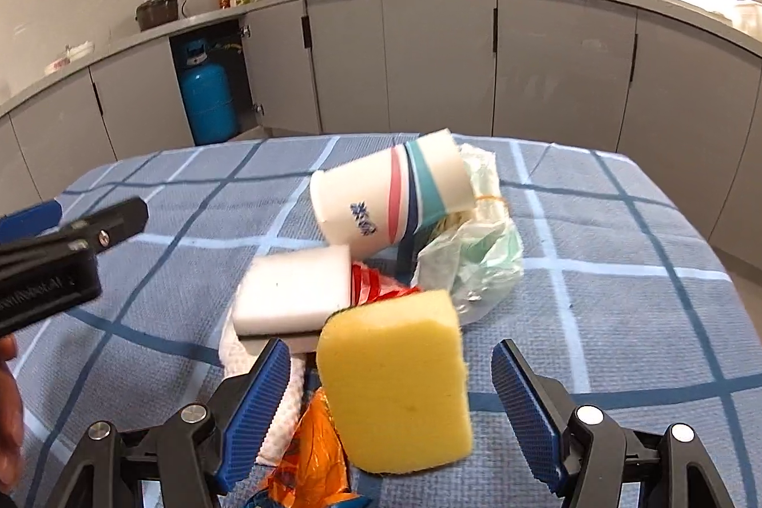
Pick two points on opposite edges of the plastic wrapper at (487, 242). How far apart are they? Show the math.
Real size ≈ 5.4 cm
Edge pixels: (438, 223), (522, 256)
Size in pixels = √((522 − 438)² + (256 − 223)²) = 90 px
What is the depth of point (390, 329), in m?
0.12
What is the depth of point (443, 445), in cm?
12.4
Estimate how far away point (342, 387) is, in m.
0.12
